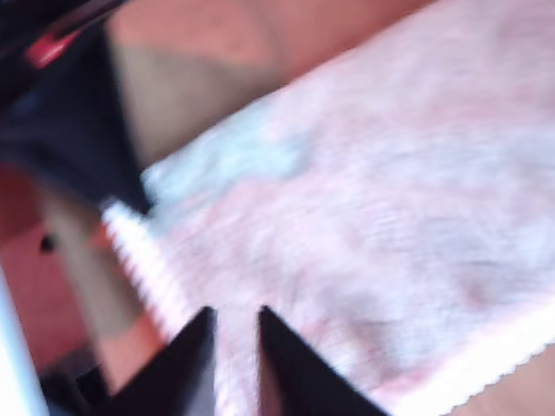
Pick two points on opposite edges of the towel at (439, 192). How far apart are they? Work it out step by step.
Physical size ≈ 13.6 cm
Opposite edges: (350, 49), (539, 351)
Size in pixels = √((539 − 350)² + (351 − 49)²) = 356 px
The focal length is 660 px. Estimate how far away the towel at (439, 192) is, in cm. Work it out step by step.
Distance = focal length × physical size ÷ size in pixels = 660 × 13.6 ÷ 356 = 25.2 cm
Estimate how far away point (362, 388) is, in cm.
21.6
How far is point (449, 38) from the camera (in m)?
0.268
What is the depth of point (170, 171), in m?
0.268
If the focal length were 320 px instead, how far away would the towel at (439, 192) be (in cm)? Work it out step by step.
Distance = focal length × physical size ÷ size in pixels = 320 × 13.6 ÷ 356 = 12.2 cm
